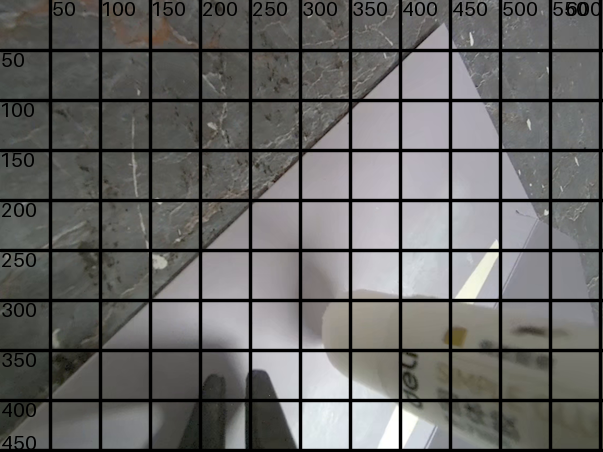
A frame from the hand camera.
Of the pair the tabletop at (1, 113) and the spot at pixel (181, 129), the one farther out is the spot at pixel (181, 129).
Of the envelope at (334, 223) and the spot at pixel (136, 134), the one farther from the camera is the envelope at (334, 223).
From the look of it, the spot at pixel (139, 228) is 88 mm from the camera.
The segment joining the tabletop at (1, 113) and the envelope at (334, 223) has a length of 101 mm.
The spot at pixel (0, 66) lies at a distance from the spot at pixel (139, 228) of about 48 mm.
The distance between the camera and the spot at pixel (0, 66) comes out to 69 mm.
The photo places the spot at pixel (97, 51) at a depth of 83 mm.
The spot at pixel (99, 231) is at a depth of 82 mm.
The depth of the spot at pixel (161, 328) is 90 mm.
